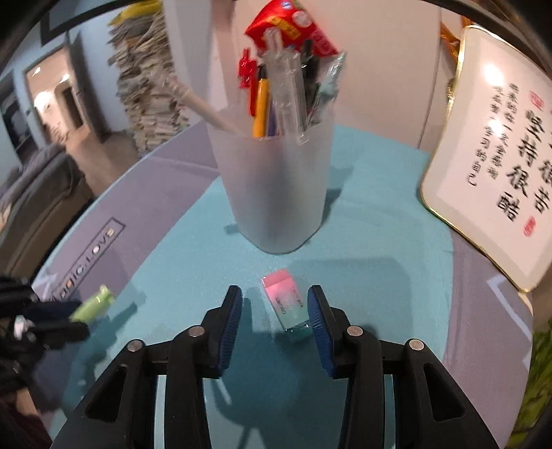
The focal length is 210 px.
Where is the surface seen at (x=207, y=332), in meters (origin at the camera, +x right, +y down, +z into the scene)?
(-0.027, 0.040, 0.078)

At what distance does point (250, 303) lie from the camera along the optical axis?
138 mm

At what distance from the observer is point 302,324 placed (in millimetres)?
118

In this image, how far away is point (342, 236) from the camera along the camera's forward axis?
0.545ft

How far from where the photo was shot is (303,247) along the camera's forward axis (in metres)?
0.163

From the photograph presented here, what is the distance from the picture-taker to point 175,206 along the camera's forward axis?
204 millimetres

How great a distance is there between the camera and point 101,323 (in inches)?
4.96

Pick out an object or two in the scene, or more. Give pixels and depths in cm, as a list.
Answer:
- pen cup (276, 193): 11.4 cm

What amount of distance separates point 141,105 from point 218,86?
852 mm

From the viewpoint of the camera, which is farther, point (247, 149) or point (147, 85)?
point (147, 85)

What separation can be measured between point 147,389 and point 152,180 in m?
0.256

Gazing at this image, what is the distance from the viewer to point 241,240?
172 mm

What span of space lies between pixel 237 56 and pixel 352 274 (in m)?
0.654

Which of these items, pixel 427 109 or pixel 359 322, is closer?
pixel 359 322

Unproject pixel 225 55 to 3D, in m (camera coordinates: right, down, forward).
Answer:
(-0.140, -0.511, 0.429)

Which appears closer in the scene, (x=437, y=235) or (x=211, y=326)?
(x=211, y=326)

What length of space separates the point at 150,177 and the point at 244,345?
24.3 centimetres

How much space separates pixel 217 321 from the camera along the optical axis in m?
0.086
